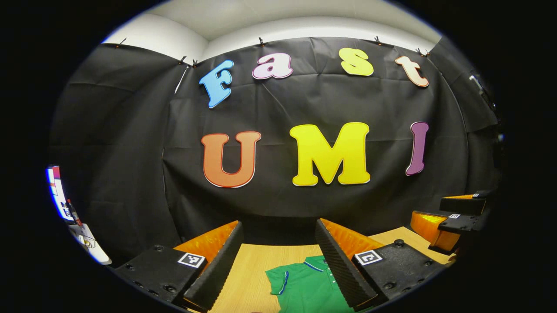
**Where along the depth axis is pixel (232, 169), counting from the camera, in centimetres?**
43.7 cm

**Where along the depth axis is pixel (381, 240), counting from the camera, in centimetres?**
37.5 cm

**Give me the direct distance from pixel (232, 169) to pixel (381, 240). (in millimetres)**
701 mm

